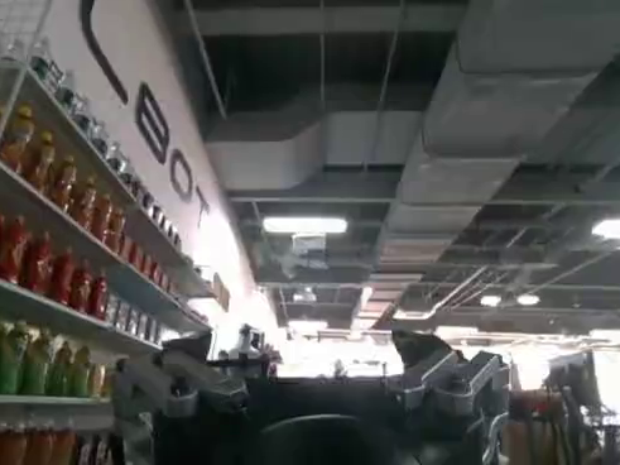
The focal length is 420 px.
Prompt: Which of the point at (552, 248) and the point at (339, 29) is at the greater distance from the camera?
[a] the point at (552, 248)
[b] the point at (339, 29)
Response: [a]

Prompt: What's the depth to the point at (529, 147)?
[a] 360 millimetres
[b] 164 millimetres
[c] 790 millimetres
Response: [a]

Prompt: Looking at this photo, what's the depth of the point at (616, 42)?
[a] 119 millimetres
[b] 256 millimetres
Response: [b]

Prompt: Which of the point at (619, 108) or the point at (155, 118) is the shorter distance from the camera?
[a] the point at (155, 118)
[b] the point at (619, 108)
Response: [a]

